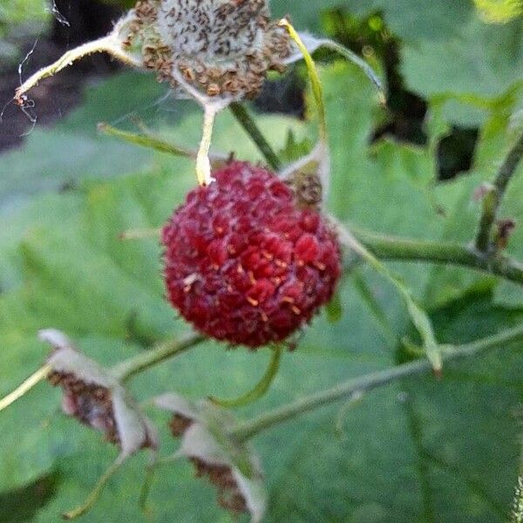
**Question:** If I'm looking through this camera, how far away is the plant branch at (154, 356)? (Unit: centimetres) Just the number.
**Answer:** 11.8

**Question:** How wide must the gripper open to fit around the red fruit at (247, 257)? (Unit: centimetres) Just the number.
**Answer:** 1.4

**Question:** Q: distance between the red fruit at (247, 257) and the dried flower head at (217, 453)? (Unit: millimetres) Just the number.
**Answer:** 23

